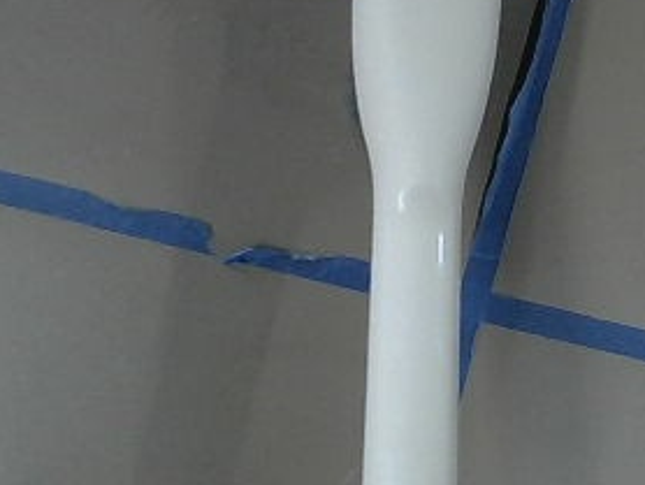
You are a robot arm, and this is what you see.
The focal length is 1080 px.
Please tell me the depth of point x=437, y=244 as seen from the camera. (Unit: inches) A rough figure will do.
About 11 in from the camera.
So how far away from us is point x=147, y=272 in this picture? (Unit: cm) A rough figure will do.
Roughly 33 cm from the viewpoint.
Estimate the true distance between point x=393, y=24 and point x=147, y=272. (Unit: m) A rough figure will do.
Looks like 0.11 m.
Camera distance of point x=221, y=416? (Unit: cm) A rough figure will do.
I'd say 34 cm.
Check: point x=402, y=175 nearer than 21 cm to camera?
no
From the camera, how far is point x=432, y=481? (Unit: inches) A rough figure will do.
Maybe 10 in.
